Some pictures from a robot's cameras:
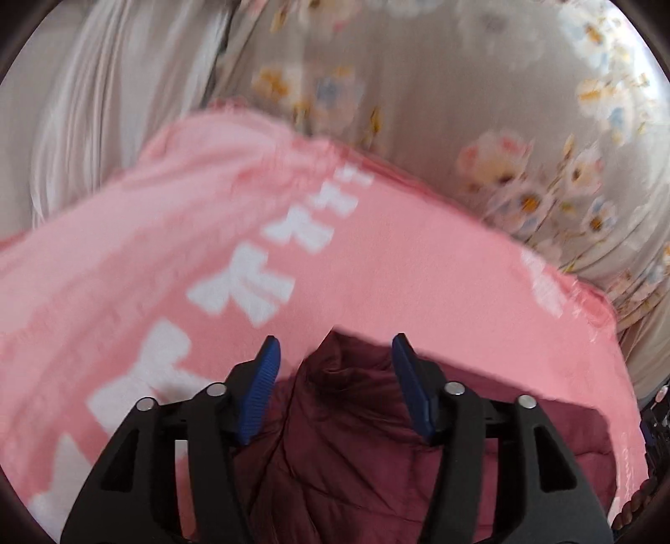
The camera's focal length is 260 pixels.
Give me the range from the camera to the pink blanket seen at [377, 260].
37.8 cm
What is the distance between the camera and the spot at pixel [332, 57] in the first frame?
44.3 cm
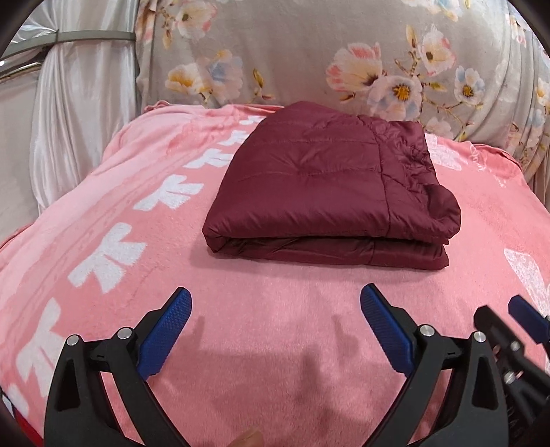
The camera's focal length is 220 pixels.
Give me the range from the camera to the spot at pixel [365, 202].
16.4 cm
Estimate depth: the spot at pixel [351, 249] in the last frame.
18.0 cm
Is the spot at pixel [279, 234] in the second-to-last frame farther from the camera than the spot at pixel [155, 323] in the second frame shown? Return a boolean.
true
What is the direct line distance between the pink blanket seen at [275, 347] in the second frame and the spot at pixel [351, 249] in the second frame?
10.5 cm
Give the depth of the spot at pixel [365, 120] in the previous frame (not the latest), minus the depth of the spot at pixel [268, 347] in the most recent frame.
41.3 cm
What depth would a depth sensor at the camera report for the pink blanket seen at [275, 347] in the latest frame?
13.5 cm
